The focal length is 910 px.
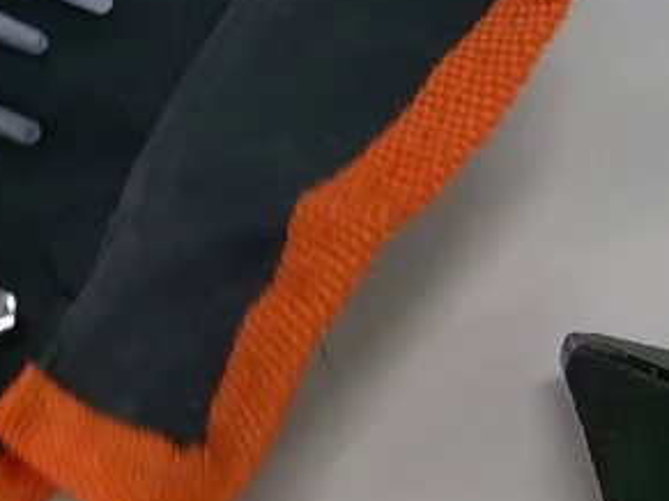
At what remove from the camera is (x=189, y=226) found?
0.369ft

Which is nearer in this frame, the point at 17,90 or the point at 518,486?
the point at 518,486

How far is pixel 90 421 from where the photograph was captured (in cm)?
10.6

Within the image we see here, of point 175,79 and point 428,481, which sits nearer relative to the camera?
point 428,481

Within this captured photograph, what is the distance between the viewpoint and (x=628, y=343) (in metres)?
0.10

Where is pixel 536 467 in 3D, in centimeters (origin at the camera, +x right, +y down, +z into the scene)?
(2.3, 2.5, 10.8)

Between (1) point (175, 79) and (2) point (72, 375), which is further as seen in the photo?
(1) point (175, 79)

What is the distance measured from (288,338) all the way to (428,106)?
0.03 m

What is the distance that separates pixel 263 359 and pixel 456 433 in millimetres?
25

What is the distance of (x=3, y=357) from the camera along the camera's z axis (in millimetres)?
119

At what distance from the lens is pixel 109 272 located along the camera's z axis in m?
0.12

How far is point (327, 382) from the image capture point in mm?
116

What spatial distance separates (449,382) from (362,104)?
1.39 inches

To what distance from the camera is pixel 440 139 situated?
0.350ft

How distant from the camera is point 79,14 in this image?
0.497 feet

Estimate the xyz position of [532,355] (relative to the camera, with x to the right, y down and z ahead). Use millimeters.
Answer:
(23, 13, 114)

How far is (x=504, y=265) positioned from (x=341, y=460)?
32 millimetres

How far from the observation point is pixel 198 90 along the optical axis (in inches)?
4.70

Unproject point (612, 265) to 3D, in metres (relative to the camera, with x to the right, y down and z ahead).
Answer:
(0.033, 0.002, 0.117)

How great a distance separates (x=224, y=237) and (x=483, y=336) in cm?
3.4
